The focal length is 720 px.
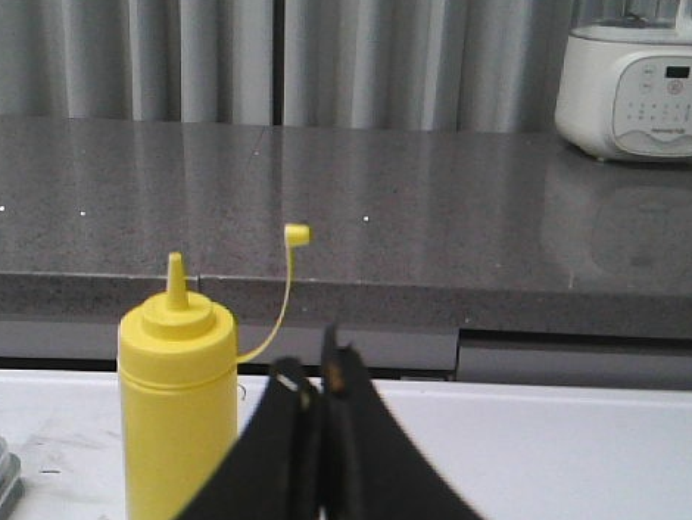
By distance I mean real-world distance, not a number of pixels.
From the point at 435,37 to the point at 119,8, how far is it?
0.51 metres

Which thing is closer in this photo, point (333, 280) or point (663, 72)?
point (333, 280)

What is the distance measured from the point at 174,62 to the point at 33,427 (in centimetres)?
76.5

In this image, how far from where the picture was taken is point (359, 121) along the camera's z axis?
3.879 feet

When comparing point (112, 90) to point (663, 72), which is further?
point (112, 90)

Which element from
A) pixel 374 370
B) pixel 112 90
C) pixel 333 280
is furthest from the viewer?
pixel 112 90

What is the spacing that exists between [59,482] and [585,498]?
0.36m

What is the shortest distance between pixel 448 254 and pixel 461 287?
0.239 feet

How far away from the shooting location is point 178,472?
0.38 m

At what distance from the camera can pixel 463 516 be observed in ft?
0.24

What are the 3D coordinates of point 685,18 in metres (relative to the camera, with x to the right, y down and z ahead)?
(0.443, -0.317, 0.964)

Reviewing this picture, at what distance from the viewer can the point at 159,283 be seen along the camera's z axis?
605mm

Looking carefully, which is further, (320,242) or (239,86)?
(239,86)

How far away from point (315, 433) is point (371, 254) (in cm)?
58.1

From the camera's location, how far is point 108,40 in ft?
3.77

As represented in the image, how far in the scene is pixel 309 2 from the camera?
1116 millimetres

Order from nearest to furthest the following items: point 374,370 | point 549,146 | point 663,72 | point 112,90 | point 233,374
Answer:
point 233,374 < point 374,370 < point 663,72 < point 549,146 < point 112,90

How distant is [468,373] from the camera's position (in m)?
0.66

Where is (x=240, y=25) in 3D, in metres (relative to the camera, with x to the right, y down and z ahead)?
(-0.168, -0.374, 1.133)

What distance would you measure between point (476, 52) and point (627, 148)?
32.6 centimetres

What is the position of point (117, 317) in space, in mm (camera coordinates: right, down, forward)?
(-196, 49, 616)

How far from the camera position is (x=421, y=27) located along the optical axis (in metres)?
1.15

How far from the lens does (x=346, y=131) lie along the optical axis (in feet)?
3.77
